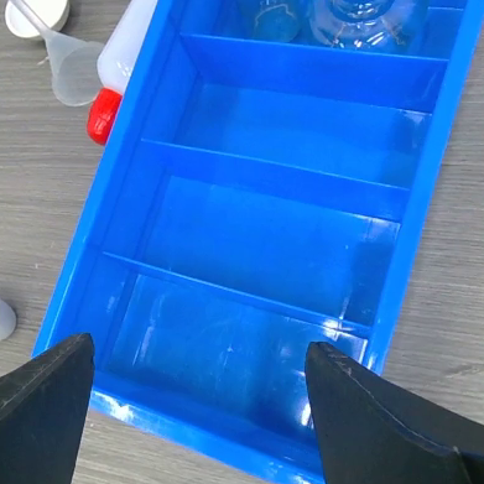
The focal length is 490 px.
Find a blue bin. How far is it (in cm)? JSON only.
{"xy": [251, 222], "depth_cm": 35.9}
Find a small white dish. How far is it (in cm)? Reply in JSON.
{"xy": [19, 24], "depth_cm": 44.4}
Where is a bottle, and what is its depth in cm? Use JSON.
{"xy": [370, 25], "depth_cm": 30.1}
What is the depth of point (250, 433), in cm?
29.8
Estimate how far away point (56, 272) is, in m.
0.408
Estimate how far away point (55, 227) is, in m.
0.416
